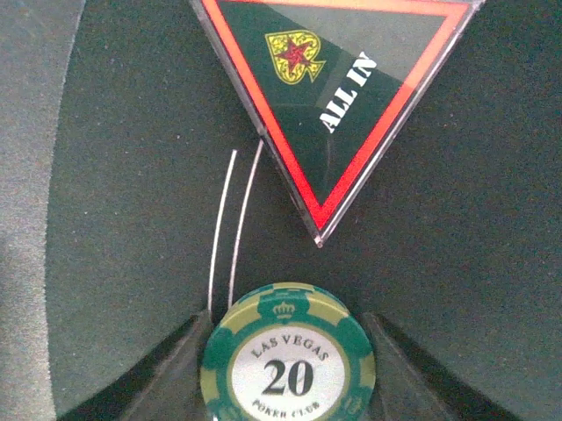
The red triangle, relative to the gripper: left side or right side?
Easy: right.
The red triangle — depth?
Looks like 83 millimeters.
The green chip within 30 millimeters of the fingers' ends? (yes/no)
yes
